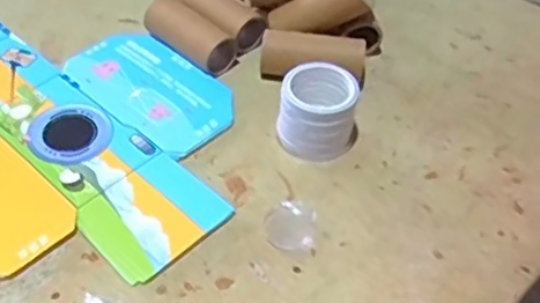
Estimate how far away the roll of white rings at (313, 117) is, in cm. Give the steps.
Endpoints: (318, 61), (318, 161)
Actual span ≈ 6.5 cm
Apparent span = 161 − 61 = 100 px
Focal length ≈ 700 px
Distance = focal length × actual span ÷ apparent span = 700 × 6.5 ÷ 100 = 45.5 cm
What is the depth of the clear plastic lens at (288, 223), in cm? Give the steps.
Endpoints: (264, 226), (317, 226)
Actual span ≈ 3.1 cm
Apparent span = 317 − 264 = 53 px
Distance = focal length × actual span ÷ apparent span = 700 × 3.1 ÷ 53 = 40.9 cm
